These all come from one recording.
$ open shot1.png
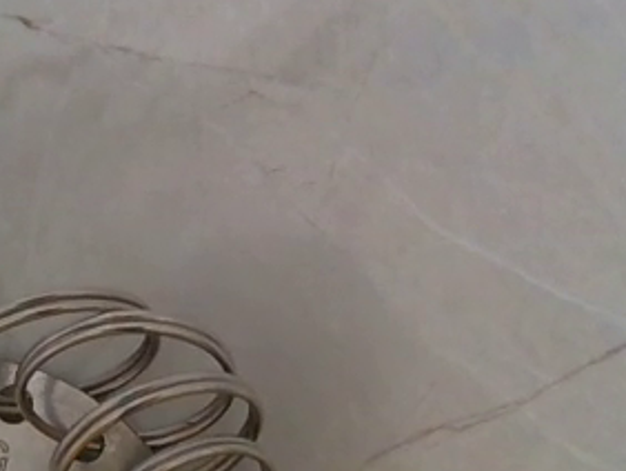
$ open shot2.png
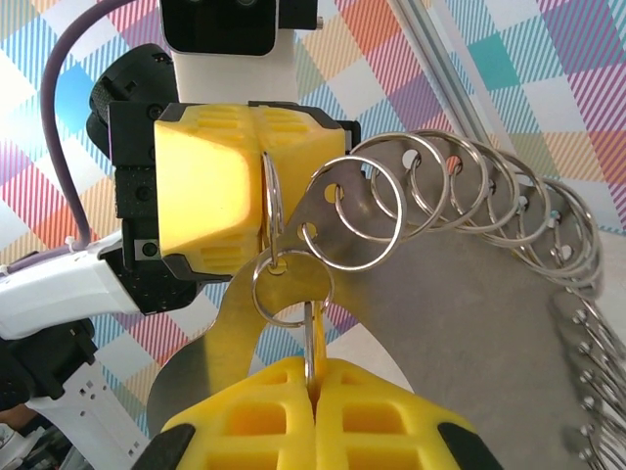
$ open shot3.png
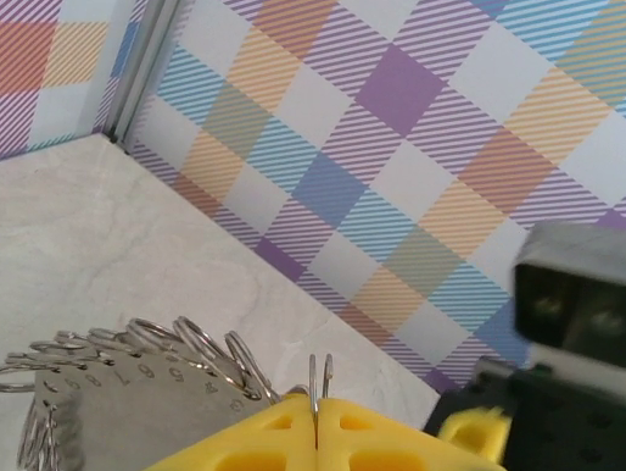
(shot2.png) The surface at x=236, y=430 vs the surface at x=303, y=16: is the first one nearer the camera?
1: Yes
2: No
1
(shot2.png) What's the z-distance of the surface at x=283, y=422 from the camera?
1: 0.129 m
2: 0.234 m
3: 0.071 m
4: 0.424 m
3
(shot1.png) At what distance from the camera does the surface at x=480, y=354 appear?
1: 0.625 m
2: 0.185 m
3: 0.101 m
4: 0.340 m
3
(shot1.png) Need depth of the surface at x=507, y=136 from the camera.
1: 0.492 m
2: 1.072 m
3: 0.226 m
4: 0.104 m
4
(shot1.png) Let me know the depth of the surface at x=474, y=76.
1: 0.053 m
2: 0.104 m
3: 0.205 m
2
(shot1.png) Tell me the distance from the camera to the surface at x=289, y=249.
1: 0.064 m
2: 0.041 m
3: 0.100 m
3
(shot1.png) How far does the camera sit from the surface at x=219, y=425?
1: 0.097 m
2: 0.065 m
1
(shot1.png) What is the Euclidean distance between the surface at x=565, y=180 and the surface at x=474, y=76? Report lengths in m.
0.016 m
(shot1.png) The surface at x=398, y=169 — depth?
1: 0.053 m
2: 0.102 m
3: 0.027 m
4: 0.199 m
2
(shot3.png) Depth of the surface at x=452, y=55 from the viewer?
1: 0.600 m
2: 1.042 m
1
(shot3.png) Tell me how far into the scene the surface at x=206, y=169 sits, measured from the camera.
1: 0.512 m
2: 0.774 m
2
